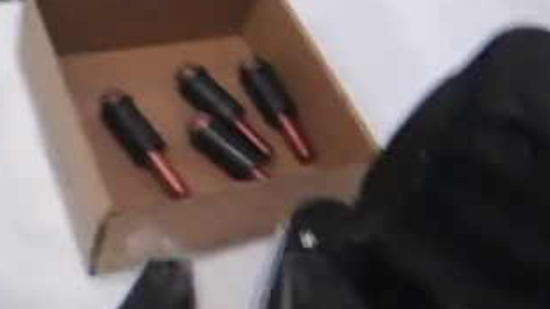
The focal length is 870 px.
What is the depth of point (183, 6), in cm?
55.5
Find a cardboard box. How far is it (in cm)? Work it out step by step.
Location: (94, 41)
Edge pixels: (46, 143), (322, 59)
Span in the image = √((322 − 46)² + (143 − 59)²) = 288 px
Physical span ≈ 17.1 cm
Distance = focal length × physical span / span in the image = 870 × 17.1 / 288 = 51.7 cm
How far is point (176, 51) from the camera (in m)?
0.570
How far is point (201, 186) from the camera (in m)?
0.486
